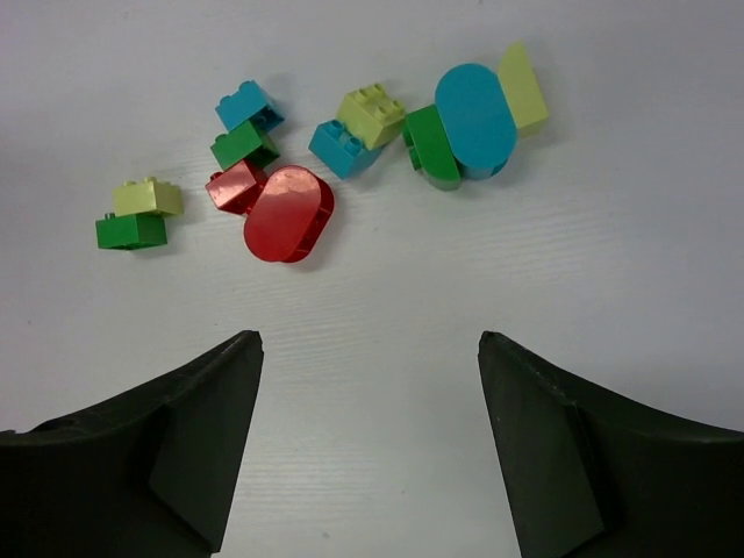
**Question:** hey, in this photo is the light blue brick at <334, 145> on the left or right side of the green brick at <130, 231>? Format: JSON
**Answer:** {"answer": "right"}

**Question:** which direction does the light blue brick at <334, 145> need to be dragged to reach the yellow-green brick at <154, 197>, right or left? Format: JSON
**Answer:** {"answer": "left"}

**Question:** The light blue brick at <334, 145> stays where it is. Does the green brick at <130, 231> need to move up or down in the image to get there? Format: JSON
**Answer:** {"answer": "up"}

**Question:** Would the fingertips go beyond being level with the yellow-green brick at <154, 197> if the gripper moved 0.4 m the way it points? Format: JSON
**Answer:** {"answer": true}

